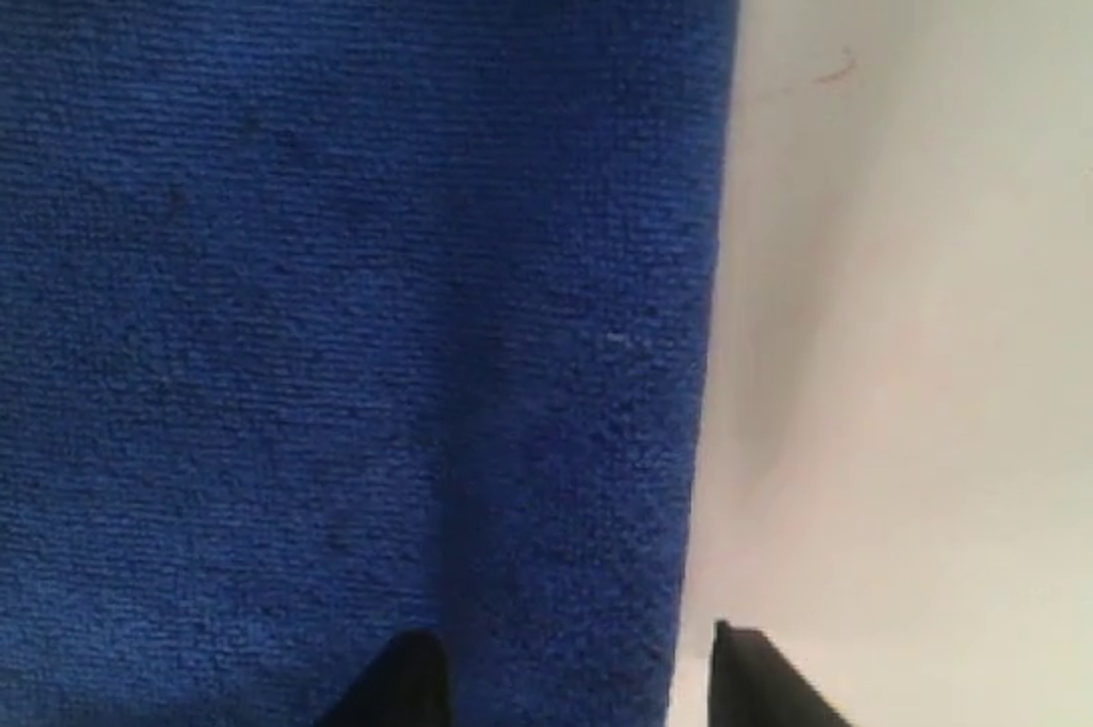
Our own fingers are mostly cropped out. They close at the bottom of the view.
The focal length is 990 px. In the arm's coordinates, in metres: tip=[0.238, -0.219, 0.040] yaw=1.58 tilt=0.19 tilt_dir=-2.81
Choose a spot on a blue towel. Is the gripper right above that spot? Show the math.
Blue towel: pixel (318, 292)
Spot straight below the gripper: (580, 673)
Gap right in the picture ≈ -0.035 m
Gap up in the picture ≈ 0.048 m
Picture right, in the arm's axes = (cos(yaw), sin(yaw)) = (cos(1.58), sin(1.58)) = (-0.009, 1.000)
Picture up, in the arm's axes = (-sin(yaw), cos(yaw)) = (-1.000, -0.009)
Move = gap right × picture right + gap up × picture up = -0.035 × (-0.009, 1.000) + 0.048 × (-1.000, -0.009) = (-0.048, -0.035) m
New position = tip + move = (0.238, -0.219) + (-0.048, -0.035) = (0.190, -0.254) m
Distance to move = √((-0.048)² + (-0.035)²) = 0.059 m
Lined up (within 0.02 m)? 0.059 ≥ 0.02, so no
